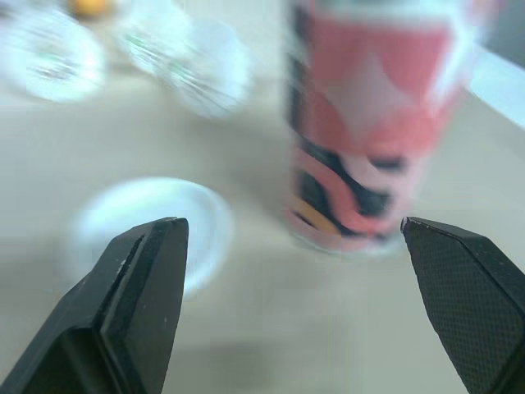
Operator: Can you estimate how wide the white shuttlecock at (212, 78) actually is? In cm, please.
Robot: 5.9
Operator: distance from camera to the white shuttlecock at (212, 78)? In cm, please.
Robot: 23.4
